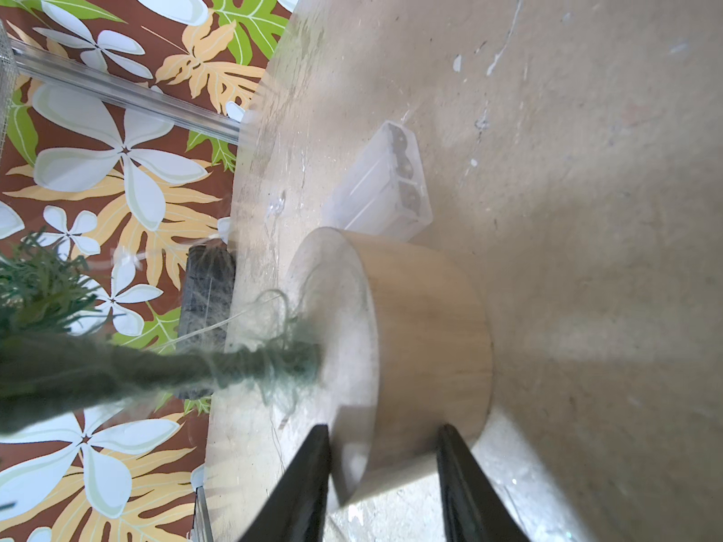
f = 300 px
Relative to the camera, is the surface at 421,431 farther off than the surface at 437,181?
No
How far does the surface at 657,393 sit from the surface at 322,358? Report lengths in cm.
9.2
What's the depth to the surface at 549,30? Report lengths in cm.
10.0
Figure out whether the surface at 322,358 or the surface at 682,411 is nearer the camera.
surface at 682,411
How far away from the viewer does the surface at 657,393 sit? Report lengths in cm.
6.8
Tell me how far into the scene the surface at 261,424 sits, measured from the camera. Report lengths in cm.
33.3
